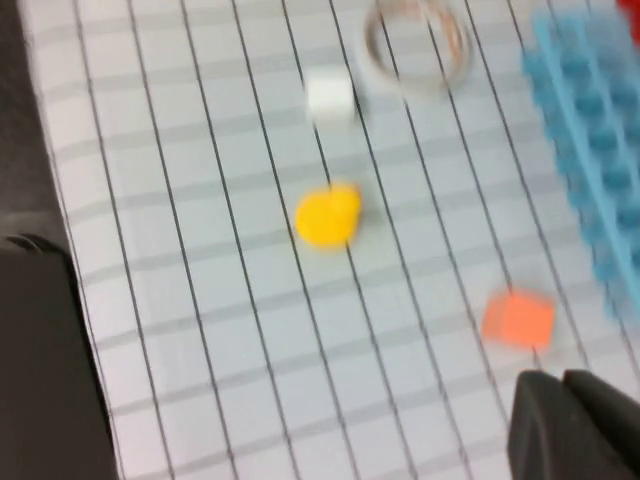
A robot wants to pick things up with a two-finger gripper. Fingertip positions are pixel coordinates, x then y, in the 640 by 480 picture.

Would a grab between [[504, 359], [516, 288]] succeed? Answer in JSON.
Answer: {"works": true}

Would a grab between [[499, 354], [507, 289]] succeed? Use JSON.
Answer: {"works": true}

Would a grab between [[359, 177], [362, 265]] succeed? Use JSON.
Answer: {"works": false, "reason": "slips"}

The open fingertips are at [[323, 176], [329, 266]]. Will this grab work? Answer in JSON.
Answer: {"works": true}

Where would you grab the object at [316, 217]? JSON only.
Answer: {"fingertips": [[319, 186], [333, 258]]}

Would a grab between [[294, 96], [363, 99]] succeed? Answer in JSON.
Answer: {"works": true}

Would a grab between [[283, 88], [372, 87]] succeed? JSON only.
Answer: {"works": true}

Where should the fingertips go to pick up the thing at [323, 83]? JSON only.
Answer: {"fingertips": [[284, 89], [372, 97]]}

